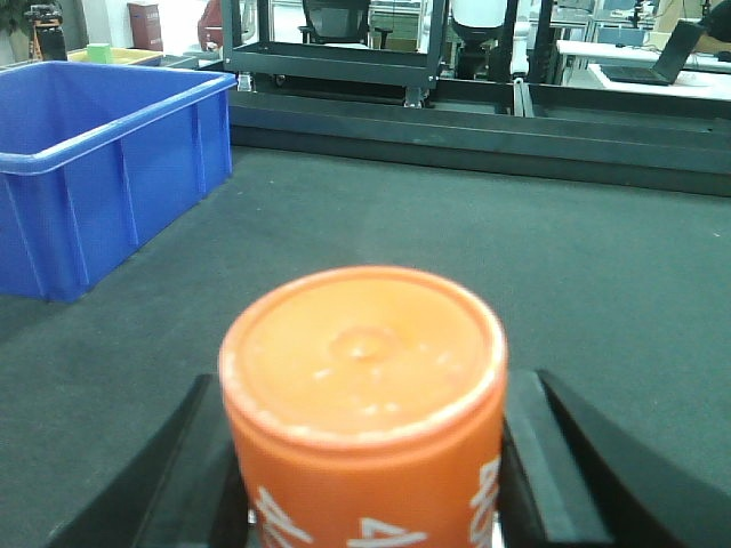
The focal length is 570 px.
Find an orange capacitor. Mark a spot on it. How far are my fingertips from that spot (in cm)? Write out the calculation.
Where the fingertips would meet: pixel (365, 397), depth ≈ 12.0 cm
Orange capacitor: pixel (363, 389), depth ≈ 7.8 cm
Ahead = object depth - fingertip depth = 7.8 - 12.0 = -4.2 cm
Right of the fingertips ≈ 0.0 cm
Down from the fingertips ≈ -1.2 cm
Distance = √(ahead² + right² + down²) = √((-4.2)² + 0.0² + (-1.2)²) = 4.4 cm
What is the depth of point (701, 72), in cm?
224.8
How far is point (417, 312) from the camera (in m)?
0.09
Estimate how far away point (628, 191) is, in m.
0.98
